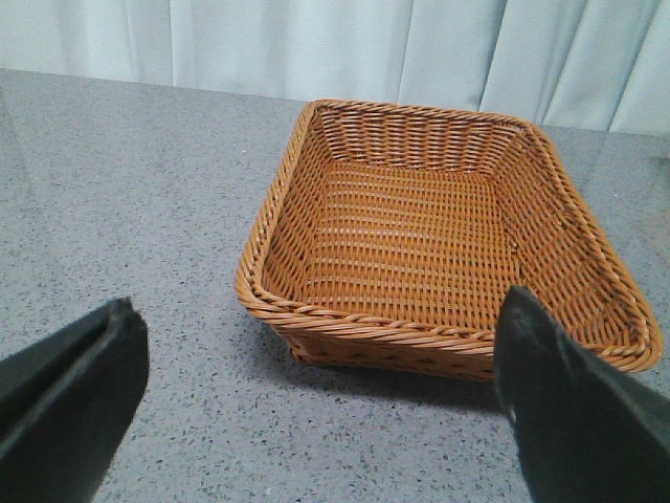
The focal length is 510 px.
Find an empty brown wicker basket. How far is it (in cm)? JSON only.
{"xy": [315, 315], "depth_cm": 27.1}
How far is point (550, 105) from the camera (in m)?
0.713
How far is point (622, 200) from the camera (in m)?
0.554
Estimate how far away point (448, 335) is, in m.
0.268
